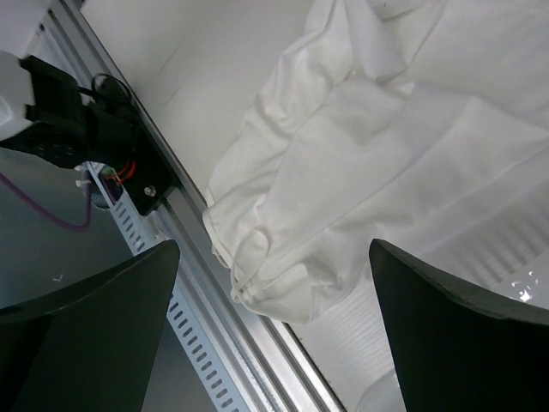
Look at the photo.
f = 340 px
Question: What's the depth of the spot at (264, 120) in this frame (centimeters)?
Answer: 34.8

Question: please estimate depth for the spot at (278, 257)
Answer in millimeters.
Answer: 335

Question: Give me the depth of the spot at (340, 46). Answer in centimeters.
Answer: 31.3

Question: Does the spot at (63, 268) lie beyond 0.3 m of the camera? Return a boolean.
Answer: true

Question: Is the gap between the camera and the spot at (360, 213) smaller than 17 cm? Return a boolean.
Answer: false

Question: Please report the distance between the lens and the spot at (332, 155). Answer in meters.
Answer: 0.313

